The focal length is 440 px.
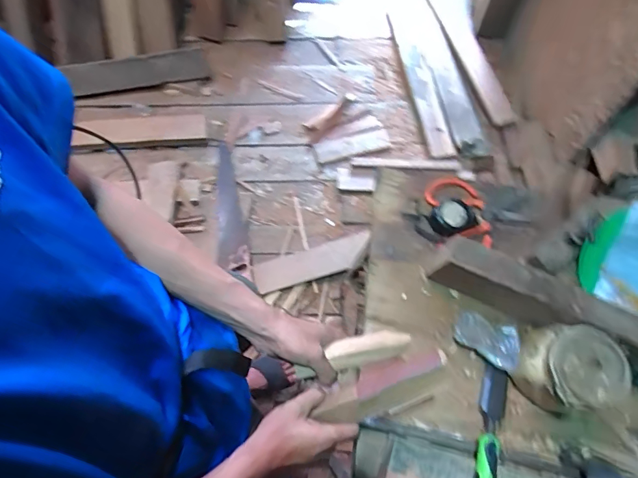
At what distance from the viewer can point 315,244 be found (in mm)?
1547

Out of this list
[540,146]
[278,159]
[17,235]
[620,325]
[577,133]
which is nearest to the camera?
[17,235]

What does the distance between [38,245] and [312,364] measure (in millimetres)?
321

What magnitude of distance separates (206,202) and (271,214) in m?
0.235

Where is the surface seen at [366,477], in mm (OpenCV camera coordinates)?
(67, 340, 631)

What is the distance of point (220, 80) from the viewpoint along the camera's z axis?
1.800 meters

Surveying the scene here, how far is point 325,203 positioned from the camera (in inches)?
63.72

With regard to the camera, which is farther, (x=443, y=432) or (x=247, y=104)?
(x=247, y=104)

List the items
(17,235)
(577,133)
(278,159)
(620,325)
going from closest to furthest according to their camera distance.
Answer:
1. (17,235)
2. (620,325)
3. (577,133)
4. (278,159)

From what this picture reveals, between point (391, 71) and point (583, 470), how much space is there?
60.03 inches

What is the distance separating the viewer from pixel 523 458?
0.645m

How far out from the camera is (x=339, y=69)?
5.892 ft

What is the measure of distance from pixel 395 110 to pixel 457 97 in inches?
9.13

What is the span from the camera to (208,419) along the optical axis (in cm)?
47.4

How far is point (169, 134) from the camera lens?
171.7cm

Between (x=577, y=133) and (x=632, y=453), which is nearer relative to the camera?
(x=632, y=453)

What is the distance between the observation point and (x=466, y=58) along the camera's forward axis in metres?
1.650

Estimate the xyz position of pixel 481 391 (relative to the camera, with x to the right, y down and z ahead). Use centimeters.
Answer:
(23.8, 22.3, 64.8)

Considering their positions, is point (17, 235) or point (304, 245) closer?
point (17, 235)

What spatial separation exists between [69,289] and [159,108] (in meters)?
1.652

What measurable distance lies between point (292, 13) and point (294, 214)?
34.14 inches

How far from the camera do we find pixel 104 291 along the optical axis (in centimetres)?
33.3

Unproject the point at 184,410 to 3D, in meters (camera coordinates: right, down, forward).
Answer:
(-0.135, 0.173, 0.446)
